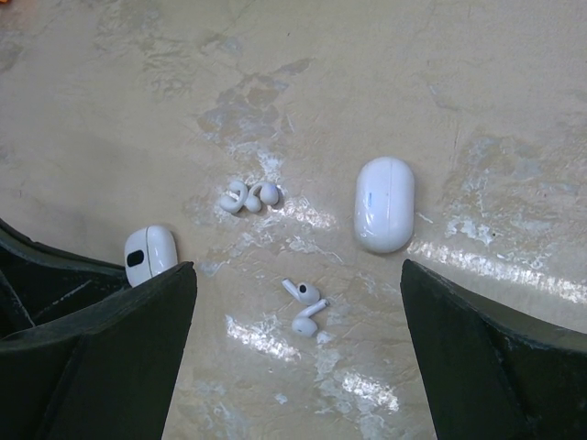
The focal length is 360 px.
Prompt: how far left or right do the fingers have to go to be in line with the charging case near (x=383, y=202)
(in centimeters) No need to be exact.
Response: right: 6 cm

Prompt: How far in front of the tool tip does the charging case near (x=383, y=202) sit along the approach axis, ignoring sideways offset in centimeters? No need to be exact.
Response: around 8 cm

